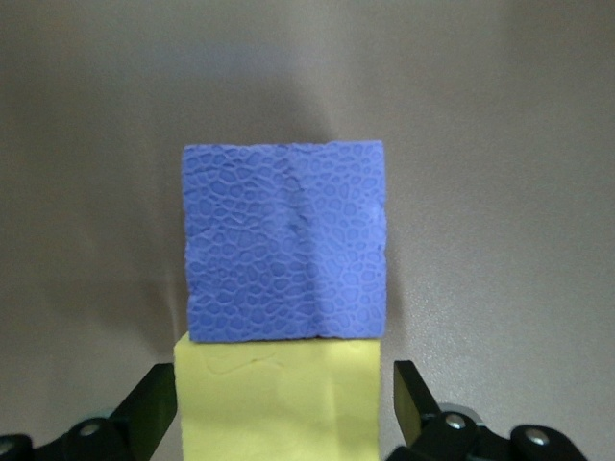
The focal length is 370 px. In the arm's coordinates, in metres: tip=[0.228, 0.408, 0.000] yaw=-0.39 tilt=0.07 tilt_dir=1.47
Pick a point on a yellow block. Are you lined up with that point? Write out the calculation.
Yellow block: at (270, 400)
Going straight down, the gripper lands at: (285, 367)
Error right in the image ≈ -0.001 m
Error up in the image ≈ 0.010 m (measured in the arm's xy plane; from this camera angle, the point appears below the landing spot)
Image right, in the arm's axes = (cos(yaw), sin(yaw)) = (cos(-0.39), sin(-0.39)) = (0.925, -0.380)
Image up, in the arm's axes = (-sin(yaw), cos(yaw)) = (0.380, 0.925)
Move = error right * image right + error up * image up = -0.001 * (0.925, -0.380) + 0.010 * (0.380, 0.925) = (0.003, 0.010) m
Goal = tip + move = (0.228, 0.408) + (0.003, 0.010) = (0.231, 0.418) m
Distance to move = sqrt(0.003^2 + 0.010^2) = 0.010 m
Lined up (within 0.02 m)? 0.010 < 0.02, so yes
